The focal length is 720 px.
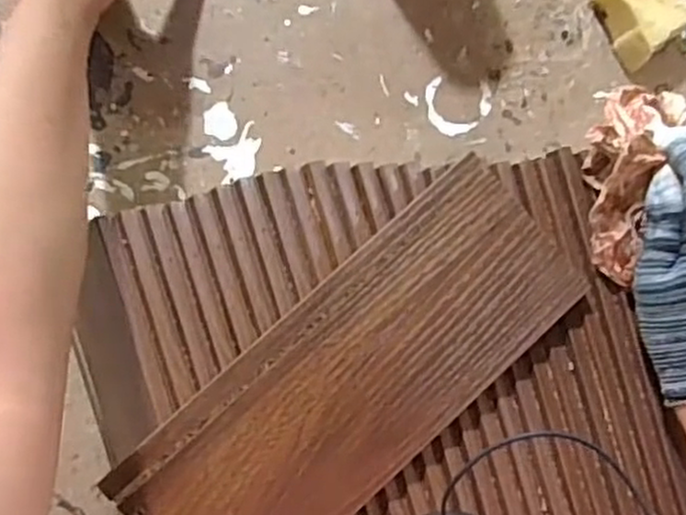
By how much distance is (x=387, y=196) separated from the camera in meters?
0.46

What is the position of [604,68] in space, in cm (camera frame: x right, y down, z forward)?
(21.7, -15.3, 58.9)

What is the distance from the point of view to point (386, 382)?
1.417ft

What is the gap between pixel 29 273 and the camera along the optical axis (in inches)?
14.31

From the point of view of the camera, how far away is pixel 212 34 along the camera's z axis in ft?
1.91

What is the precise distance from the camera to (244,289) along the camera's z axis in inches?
17.82

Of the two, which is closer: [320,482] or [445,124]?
[320,482]

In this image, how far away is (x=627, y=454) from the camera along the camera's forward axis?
1.476ft

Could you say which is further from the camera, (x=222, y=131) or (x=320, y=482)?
(x=222, y=131)

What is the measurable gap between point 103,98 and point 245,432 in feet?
0.94

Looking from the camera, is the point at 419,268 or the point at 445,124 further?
the point at 445,124

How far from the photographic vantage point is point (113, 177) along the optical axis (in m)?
0.56

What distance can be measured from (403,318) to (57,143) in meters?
0.21

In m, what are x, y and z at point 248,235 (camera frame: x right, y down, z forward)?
(-0.055, -0.011, 0.457)

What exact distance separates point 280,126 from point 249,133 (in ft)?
0.08

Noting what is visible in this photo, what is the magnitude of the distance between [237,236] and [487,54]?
26.7 cm

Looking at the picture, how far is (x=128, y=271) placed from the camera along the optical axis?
0.45 metres

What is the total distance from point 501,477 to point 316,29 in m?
0.36

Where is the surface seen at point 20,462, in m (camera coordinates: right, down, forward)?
(-0.128, 0.084, 0.302)

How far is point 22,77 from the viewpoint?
0.41 meters

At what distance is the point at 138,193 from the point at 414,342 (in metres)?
0.25
